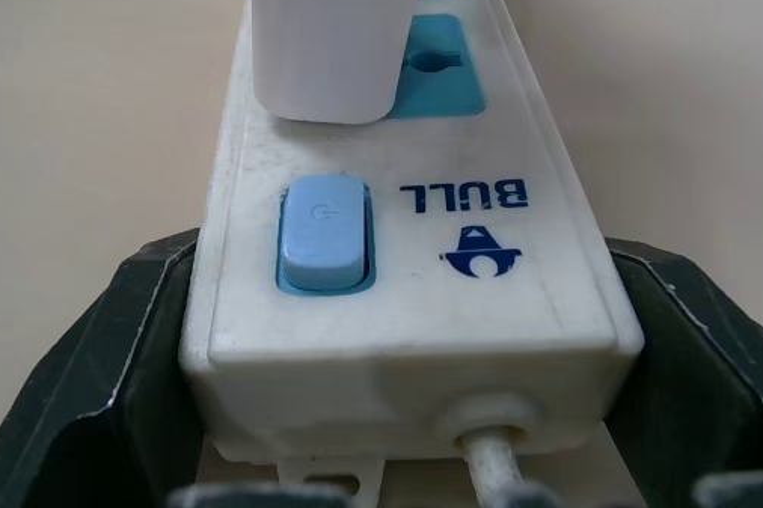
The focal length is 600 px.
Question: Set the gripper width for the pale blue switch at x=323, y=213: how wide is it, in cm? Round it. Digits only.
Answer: 1

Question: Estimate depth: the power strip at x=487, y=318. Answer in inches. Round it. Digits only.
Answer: 3

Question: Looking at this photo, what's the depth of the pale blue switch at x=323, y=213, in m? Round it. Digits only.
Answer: 0.08

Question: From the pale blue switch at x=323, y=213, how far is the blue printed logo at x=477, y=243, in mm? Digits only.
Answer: 21

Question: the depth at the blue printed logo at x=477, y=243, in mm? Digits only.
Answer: 80

